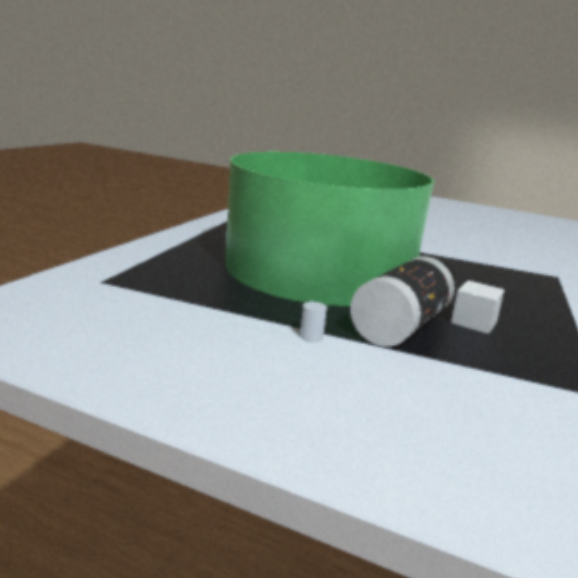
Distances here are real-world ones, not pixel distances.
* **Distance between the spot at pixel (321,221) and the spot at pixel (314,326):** 12 cm
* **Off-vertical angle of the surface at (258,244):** 1 deg
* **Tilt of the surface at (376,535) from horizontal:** 89 deg
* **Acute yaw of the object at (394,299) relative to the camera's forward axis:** 32 deg
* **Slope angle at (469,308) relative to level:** 90 deg
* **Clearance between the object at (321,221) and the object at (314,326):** 7 cm
